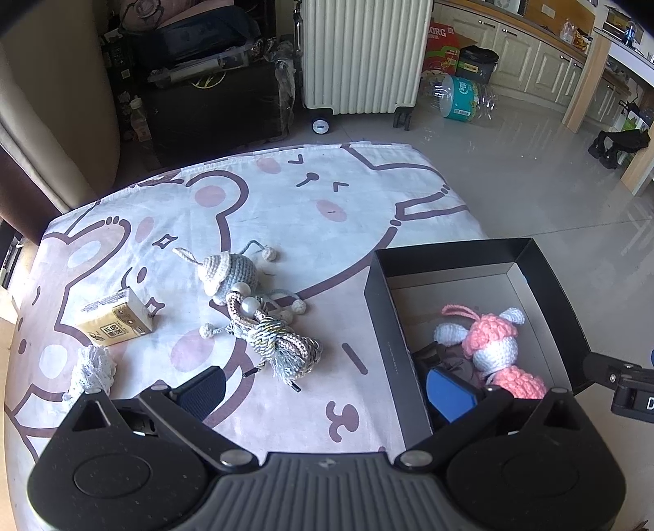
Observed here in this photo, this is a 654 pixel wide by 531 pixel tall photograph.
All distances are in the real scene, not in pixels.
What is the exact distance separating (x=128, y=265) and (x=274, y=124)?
1.870 feet

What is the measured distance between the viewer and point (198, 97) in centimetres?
56.7

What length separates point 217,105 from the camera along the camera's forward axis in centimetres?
60.0

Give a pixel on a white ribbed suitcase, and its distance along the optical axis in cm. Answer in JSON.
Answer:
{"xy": [362, 53], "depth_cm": 60.7}

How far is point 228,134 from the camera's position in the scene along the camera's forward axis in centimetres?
67.3

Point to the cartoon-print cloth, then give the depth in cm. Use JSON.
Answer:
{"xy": [285, 204], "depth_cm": 38.6}

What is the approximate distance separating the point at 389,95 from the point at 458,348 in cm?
79.2

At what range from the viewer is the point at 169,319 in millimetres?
293

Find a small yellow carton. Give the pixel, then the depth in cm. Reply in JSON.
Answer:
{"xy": [119, 319], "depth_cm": 24.8}

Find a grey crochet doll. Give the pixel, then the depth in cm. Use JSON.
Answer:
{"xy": [232, 273], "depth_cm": 27.1}

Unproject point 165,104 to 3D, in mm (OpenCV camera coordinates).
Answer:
(-387, -469, 550)

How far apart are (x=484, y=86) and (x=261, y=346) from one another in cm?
117.2

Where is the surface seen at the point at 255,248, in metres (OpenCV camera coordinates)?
(-0.082, -0.059, 0.344)

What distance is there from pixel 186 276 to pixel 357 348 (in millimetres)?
205

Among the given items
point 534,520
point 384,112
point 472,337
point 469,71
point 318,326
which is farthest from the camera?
point 469,71

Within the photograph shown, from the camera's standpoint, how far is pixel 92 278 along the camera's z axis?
1.056 feet

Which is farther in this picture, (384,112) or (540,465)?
(384,112)

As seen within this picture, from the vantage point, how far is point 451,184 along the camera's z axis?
0.70 m

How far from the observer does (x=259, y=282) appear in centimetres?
32.1

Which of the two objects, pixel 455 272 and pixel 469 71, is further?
pixel 469 71

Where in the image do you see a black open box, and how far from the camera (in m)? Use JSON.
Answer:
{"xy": [377, 310], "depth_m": 0.271}

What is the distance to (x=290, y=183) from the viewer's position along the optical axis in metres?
0.41
